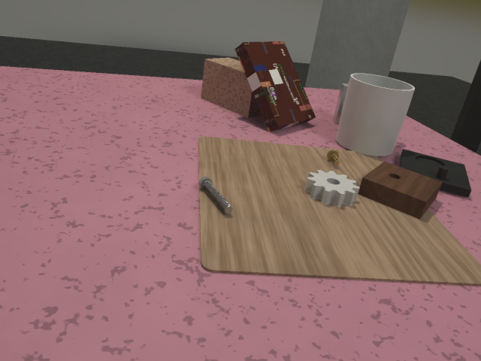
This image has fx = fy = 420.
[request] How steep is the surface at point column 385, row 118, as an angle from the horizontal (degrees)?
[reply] 89 degrees
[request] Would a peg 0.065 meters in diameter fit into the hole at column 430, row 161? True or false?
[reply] false
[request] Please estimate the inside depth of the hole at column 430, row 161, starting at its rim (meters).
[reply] 0.003 meters
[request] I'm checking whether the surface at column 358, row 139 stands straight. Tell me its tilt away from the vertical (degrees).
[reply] 3 degrees
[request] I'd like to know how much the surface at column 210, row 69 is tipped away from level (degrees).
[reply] 90 degrees
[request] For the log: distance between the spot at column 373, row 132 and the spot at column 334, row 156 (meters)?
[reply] 0.076 meters
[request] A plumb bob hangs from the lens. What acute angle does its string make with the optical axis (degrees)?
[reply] 64 degrees
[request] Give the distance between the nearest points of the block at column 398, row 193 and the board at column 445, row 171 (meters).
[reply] 0.015 meters
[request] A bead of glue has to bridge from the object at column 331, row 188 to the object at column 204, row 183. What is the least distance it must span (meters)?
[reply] 0.094 meters
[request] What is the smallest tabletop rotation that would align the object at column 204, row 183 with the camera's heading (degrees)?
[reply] 32 degrees
